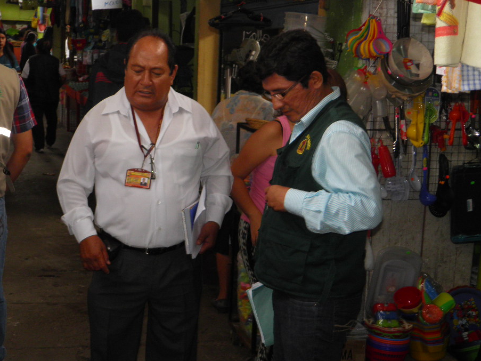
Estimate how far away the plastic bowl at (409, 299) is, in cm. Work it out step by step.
Endpoints: (393, 297), (422, 297)
Actual size ≈ 13.2 cm
Size in the image = 422 - 393 = 29 px
Focal length ≈ 870 px
Distance from the camera = focal length × actual size / size in the image = 870 × 13.2 / 29 = 396.0 cm
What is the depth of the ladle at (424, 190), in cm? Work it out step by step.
Endpoints: (423, 146), (431, 204)
Actual size ≈ 28.1 cm
Size in the image = √((431 - 423)² + (204 - 146)²) = 59 px
Distance from the camera = focal length × actual size / size in the image = 870 × 28.1 / 59 = 414.4 cm
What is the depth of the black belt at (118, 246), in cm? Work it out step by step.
Endpoints: (98, 234), (183, 246)
Actual size ≈ 28.9 cm
Size in the image = √((183 - 98)² + (246 - 234)²) = 86 px
Distance from the camera = focal length × actual size / size in the image = 870 × 28.9 / 86 = 292.4 cm
